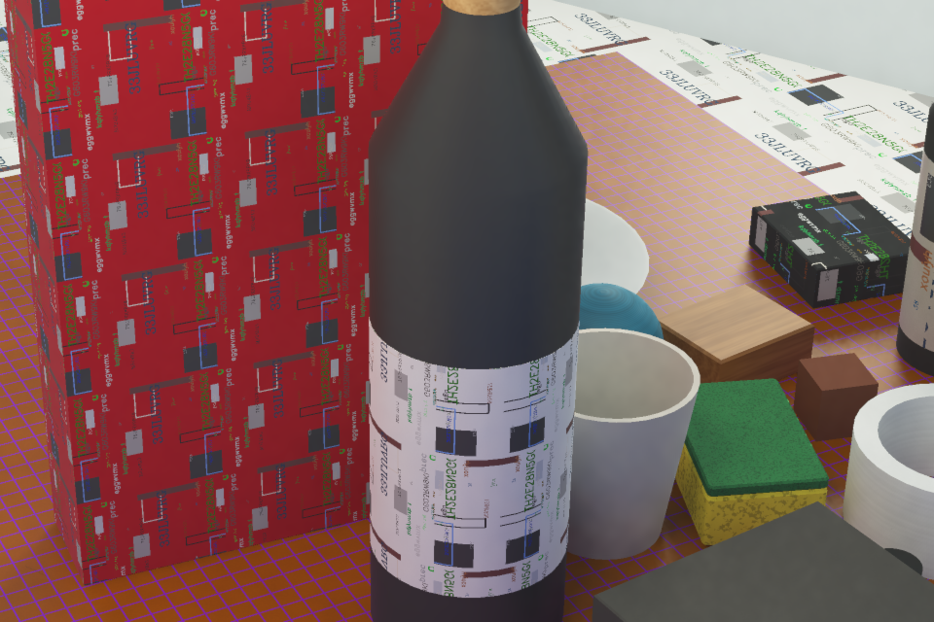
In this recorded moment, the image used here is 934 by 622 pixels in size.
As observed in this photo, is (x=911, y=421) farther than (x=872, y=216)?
No

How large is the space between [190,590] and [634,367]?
23.5 centimetres

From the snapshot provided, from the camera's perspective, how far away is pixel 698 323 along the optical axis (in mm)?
1131

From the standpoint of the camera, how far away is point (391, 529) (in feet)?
2.970

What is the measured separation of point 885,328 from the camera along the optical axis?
118.6cm

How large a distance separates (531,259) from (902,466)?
253mm

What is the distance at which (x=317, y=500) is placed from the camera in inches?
39.42

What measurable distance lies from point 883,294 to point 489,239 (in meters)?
0.462

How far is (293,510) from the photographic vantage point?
39.31 inches

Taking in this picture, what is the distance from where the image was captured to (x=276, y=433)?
0.973m

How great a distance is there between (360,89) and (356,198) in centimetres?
5.2

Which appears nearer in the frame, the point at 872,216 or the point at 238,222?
the point at 238,222

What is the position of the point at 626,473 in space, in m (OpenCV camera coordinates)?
(0.072, 0.074, 0.962)

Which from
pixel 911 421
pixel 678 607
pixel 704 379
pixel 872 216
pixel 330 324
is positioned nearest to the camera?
pixel 678 607

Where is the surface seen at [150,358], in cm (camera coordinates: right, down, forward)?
(-13.9, 2.1, 92.6)

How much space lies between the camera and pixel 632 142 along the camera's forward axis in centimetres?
138.9

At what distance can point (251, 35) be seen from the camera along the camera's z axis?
0.871m
